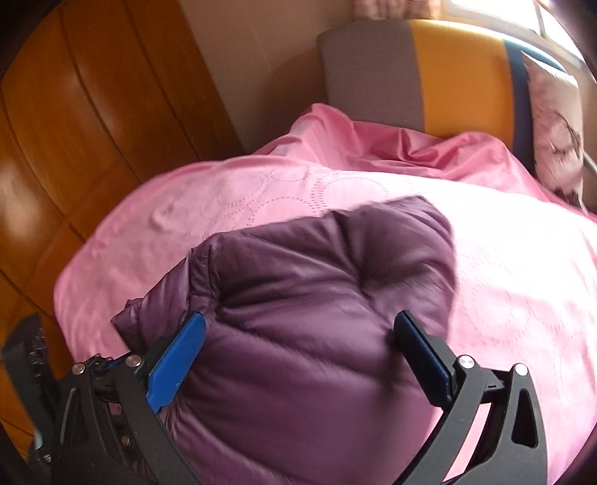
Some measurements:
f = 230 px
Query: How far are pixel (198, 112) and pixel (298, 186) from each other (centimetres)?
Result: About 128.0 cm.
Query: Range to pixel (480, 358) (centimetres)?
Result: Depth: 12.4 cm.
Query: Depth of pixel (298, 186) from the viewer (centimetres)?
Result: Somewhere near 32.0 cm.
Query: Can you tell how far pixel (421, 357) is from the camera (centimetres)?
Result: 8.2 cm or so.
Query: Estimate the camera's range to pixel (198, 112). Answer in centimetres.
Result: 115.0 cm or so.
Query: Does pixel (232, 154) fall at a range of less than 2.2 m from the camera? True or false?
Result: True
